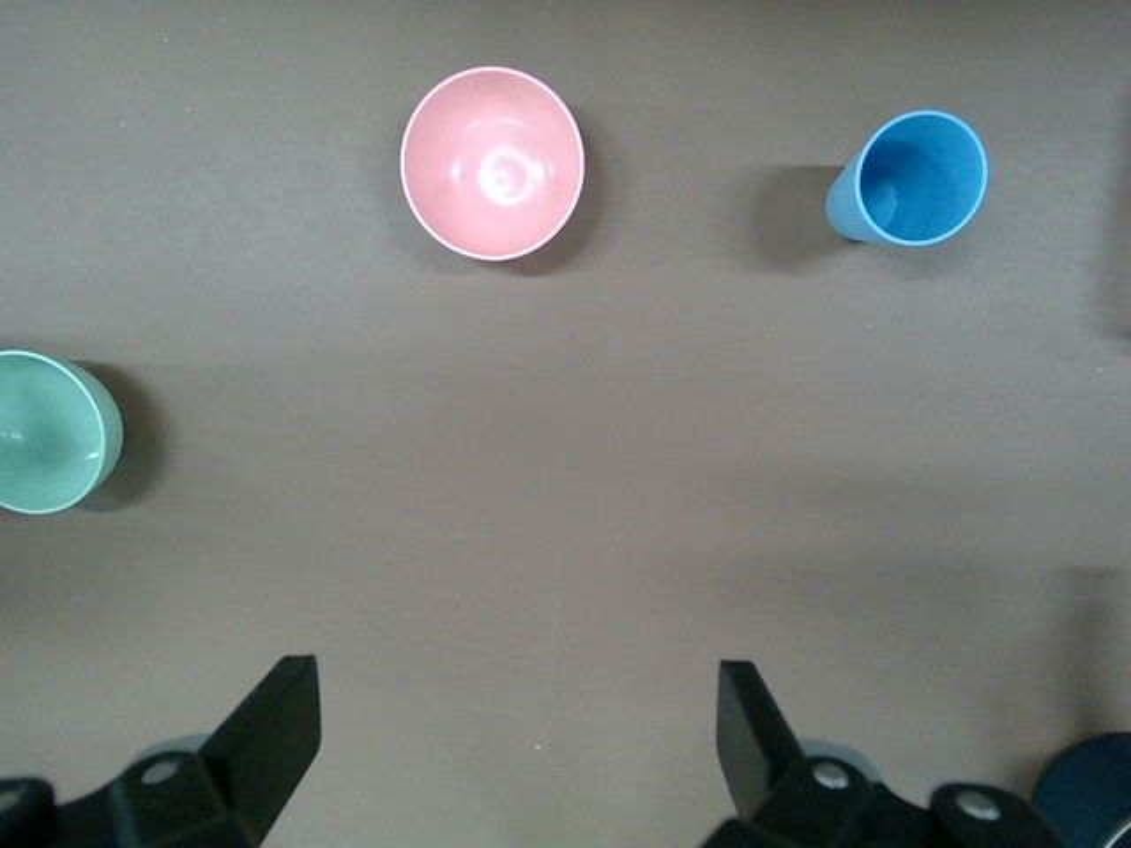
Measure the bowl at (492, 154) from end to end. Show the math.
True size ≈ 13.7 cm
Edge pixels: (493, 68), (493, 260)
Size in pixels = 260 - 68 = 192 px
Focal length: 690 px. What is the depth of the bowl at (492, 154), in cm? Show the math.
Distance from the camera = focal length × true size / size in pixels = 690 × 13.7 / 192 = 49.2 cm
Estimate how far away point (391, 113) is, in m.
0.546
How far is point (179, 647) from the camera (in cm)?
63.6
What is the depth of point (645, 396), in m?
0.571
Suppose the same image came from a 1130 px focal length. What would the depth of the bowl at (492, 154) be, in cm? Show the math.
Distance from the camera = focal length × true size / size in pixels = 1130 × 13.7 / 192 = 80.6 cm
